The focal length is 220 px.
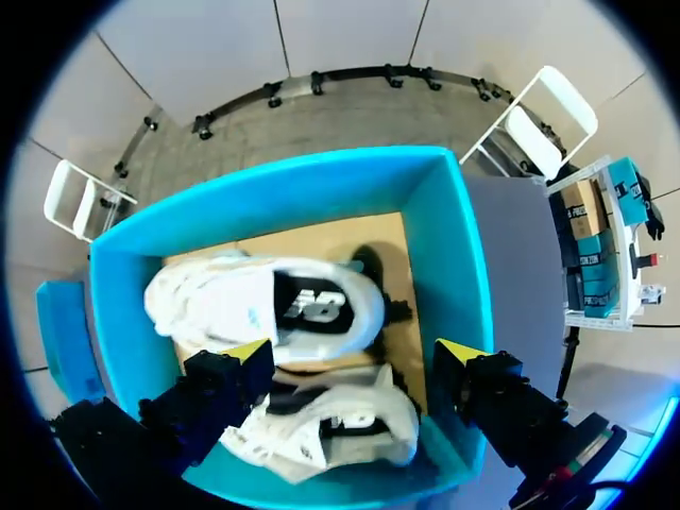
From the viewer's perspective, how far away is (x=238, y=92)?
987 mm

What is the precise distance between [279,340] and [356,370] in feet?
0.341

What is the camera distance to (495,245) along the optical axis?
283 millimetres

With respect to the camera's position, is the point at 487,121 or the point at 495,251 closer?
the point at 495,251

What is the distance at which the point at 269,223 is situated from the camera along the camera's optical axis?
22.1 centimetres

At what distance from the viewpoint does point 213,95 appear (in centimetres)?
89.6

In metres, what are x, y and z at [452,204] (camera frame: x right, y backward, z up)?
(0.069, -0.145, 0.041)

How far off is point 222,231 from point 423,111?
1493 mm

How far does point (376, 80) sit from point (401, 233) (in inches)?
61.43

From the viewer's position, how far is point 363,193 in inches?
7.65

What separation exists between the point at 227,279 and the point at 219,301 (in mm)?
23

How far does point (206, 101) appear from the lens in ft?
3.003

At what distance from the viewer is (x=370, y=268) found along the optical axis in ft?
0.859

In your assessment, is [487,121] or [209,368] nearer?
[209,368]

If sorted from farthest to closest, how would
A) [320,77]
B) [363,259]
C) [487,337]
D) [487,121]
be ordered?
[487,121], [320,77], [363,259], [487,337]

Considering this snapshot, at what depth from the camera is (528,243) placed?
0.944ft

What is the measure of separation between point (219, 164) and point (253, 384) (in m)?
1.402

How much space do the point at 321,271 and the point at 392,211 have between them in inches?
5.26

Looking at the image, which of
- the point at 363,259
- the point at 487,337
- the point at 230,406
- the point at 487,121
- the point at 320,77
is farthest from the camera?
the point at 487,121

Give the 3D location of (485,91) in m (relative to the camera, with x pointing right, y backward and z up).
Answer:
(1.087, -1.218, 1.413)

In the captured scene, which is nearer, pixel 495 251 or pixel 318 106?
pixel 495 251

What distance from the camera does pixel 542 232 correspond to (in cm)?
29.3

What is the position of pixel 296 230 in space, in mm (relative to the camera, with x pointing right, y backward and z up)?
(-69, -261, 38)
